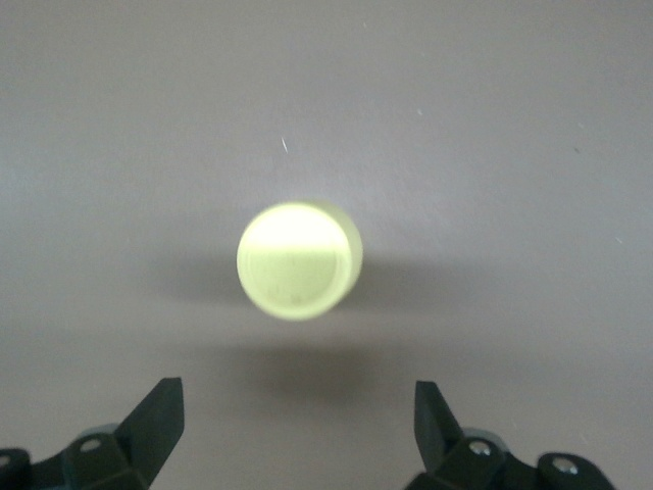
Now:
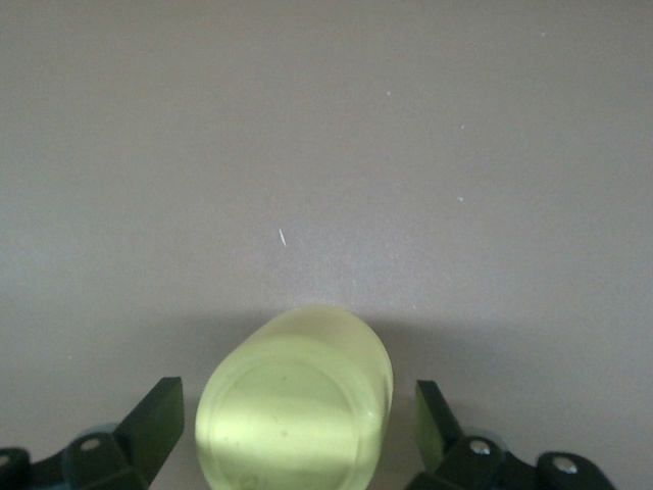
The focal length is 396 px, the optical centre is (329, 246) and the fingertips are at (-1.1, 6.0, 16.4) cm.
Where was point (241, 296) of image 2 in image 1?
[254, 193]
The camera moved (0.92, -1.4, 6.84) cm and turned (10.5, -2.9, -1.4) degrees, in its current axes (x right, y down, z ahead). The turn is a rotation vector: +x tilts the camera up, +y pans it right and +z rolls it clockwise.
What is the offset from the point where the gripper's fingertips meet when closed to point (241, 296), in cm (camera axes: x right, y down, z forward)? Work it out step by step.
Same point in image 1: (254, 193)
Lens distortion: small
Without the rotation = (254, 193) rotated by (-10.5, 2.9, 1.4) degrees = (276, 264)
Shift in x = 276 - 241 = 35 px
Pixels from centre = 276 - 329 = -53 px
Depth = (focal length × move right - pixels from centre × move ahead) / shift = (396 × 0.92 - (-53) × 6.84) / 35 = (364.32 - (-362.52)) / 35 = 726.84 / 35 = 20.8 cm
Right of the camera = (x - centre x) × depth / focal length = (241 - 329) × 20.8 / 396 = -4.6 cm
Down from the camera = (y - centre y) × depth / focal length = (296 - 246) × 20.8 / 396 = 2.6 cm
From the fingertips = (right, down, depth) - fingertips = (-4.6, 2.6, 20.8) - (-1.1, 6.0, 16.4) = (-3.5, -3.4, 4.4) cm
Between the fingers? no
